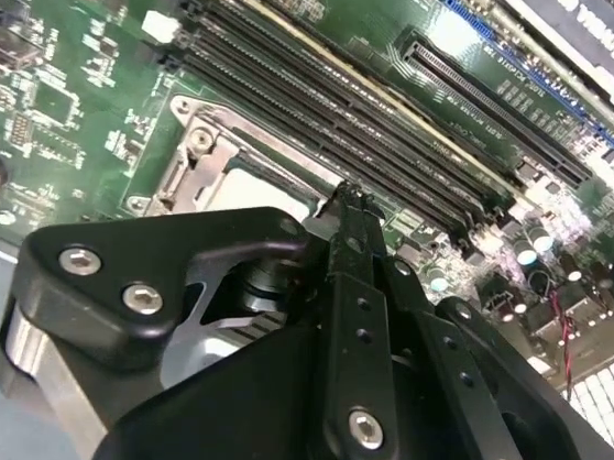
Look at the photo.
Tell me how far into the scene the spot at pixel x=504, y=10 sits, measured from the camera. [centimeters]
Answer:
8.5 centimeters from the camera.
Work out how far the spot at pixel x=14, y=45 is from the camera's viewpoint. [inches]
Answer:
The spot at pixel x=14, y=45 sits about 6.4 inches away.
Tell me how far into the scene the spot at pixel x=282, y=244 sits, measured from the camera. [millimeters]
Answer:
Looks like 105 millimeters.
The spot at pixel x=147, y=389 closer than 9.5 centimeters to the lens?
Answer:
yes
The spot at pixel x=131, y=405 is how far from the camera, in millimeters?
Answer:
It's about 65 millimeters away.
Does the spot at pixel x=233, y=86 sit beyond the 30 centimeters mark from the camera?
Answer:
no
